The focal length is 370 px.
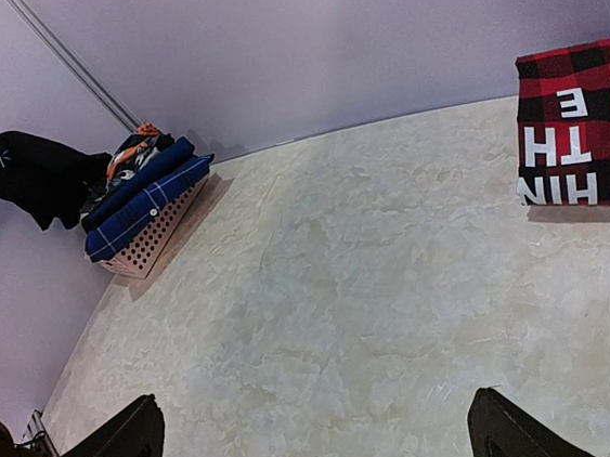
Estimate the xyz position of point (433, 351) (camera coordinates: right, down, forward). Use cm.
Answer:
(10.9, 10.4, 28.9)

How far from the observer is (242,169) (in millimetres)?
724

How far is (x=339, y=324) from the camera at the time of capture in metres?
0.36

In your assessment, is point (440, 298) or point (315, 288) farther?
point (315, 288)

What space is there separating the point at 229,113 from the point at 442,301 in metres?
0.57

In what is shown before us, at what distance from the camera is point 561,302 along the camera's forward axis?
0.801 ft

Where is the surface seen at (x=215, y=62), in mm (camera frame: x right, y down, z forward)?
(-164, -301, 612)

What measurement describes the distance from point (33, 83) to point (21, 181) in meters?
0.29

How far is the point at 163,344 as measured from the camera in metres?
0.51

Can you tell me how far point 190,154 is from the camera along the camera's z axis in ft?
2.23

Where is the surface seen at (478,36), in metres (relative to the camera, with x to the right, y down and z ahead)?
(0.222, -0.248, 0.396)

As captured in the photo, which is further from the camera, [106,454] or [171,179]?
[171,179]

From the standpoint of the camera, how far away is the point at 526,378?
0.23 metres

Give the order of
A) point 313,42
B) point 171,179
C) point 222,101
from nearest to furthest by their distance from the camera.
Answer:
point 313,42 < point 171,179 < point 222,101

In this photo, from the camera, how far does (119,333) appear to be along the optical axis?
2.003 feet

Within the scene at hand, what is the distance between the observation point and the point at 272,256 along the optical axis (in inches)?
19.46

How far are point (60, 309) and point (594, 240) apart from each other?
95.4cm

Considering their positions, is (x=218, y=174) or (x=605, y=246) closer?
(x=605, y=246)

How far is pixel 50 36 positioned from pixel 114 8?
0.27 m

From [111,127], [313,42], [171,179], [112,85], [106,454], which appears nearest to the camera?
[106,454]

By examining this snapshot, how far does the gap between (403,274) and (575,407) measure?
0.21 metres

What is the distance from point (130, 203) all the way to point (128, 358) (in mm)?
264

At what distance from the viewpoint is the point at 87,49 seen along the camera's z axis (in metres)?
0.69
